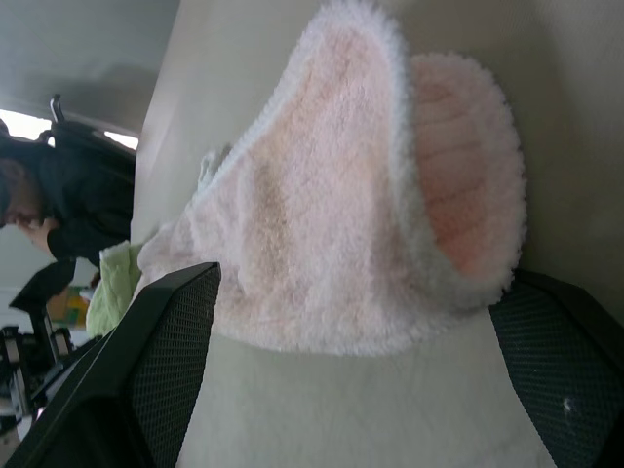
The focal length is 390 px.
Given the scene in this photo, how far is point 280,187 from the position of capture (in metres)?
0.135

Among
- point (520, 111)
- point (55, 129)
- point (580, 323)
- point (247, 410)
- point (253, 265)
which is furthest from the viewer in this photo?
point (55, 129)

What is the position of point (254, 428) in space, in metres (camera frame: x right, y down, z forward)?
(-0.027, 0.098, 0.192)

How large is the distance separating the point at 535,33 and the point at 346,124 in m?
0.049

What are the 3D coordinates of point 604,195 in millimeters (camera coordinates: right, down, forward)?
(59, -8, 76)

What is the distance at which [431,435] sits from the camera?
10.5 cm

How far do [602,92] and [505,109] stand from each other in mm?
18

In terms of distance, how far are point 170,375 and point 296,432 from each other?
0.362ft

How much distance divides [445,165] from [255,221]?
0.257 feet

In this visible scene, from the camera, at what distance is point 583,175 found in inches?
3.10

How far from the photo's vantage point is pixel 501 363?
89mm

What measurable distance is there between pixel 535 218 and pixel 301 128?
0.237 feet

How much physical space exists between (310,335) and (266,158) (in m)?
0.067

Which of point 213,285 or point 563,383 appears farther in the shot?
point 213,285

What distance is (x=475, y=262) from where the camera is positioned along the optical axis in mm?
78

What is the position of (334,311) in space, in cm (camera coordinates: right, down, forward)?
(0.7, 2.1, 10.5)

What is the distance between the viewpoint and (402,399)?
115mm

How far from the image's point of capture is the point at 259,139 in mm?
149

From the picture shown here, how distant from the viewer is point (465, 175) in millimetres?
84

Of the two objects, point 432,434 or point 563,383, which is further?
point 432,434

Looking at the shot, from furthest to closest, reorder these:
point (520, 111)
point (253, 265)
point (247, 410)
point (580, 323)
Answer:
point (247, 410) → point (253, 265) → point (520, 111) → point (580, 323)

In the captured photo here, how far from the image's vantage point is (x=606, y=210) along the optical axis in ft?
0.248
